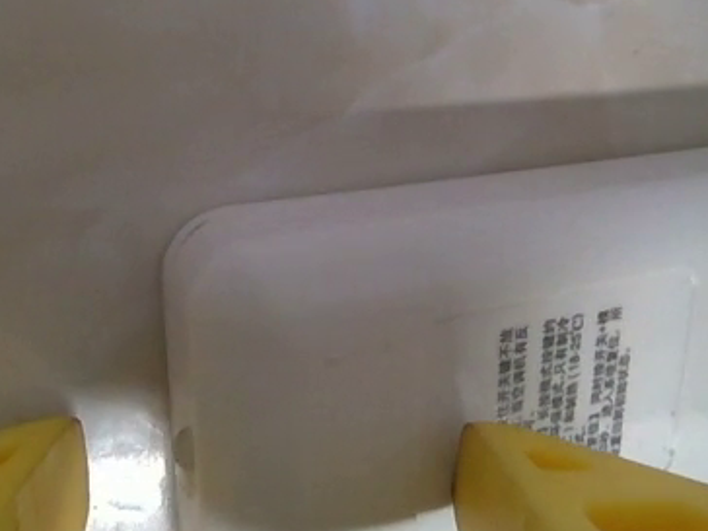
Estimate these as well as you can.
Identify whether the end effector should move up or down in the wrist image to point at the flat white plastic remote control @ [436, 288]. up
Sideways adjustment for the flat white plastic remote control @ [436, 288]? 18mm to the right
